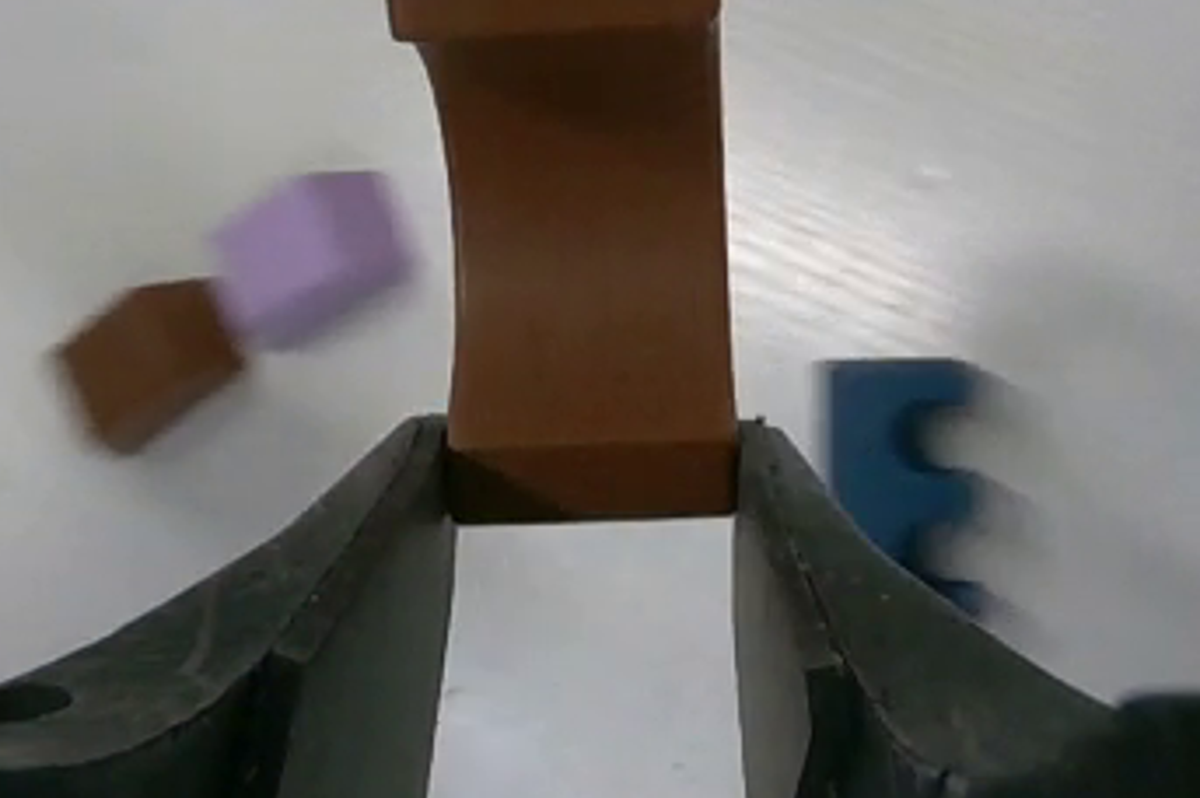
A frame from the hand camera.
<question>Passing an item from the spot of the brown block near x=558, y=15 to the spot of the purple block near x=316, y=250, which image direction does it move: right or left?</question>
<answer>Left</answer>
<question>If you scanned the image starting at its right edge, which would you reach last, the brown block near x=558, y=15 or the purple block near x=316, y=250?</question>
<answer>The purple block</answer>
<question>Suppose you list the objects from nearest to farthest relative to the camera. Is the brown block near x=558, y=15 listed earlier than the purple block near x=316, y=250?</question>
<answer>Yes</answer>
